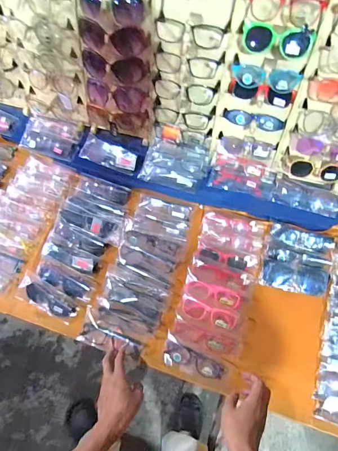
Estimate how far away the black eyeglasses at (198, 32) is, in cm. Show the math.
Endpoints: (156, 28), (223, 39)
Actual size ≈ 13.0 cm
Size in pixels = √((223 − 156)² + (39 − 28)²) = 68 px
Focal length ≈ 320 px
Depth = focal length × actual size ÷ size in pixels = 320 × 13.0 ÷ 68 = 61.2 cm
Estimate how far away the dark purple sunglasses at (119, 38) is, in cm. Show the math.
Endpoints: (79, 32), (148, 44)
Actual size ≈ 14.3 cm
Size in pixels = √((148 − 79)² + (44 − 32)²) = 70 px
Depth = focal length × actual size ÷ size in pixels = 320 × 14.3 ÷ 70 = 65.4 cm
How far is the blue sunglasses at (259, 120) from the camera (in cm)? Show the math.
Endpoints: (222, 114), (284, 126)
Actual size ≈ 13.4 cm
Size in pixels = √((284 − 222)² + (126 − 114)²) = 63 px
Depth = focal length × actual size ÷ size in pixels = 320 × 13.4 ÷ 63 = 68.1 cm
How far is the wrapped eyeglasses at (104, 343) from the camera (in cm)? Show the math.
Endpoints: (80, 333), (140, 358)
Actual size ≈ 13.9 cm
Size in pixels = √((140 − 80)² + (358 − 333)²) = 65 px
Depth = focal length × actual size ÷ size in pixels = 320 × 13.9 ÷ 65 = 68.4 cm
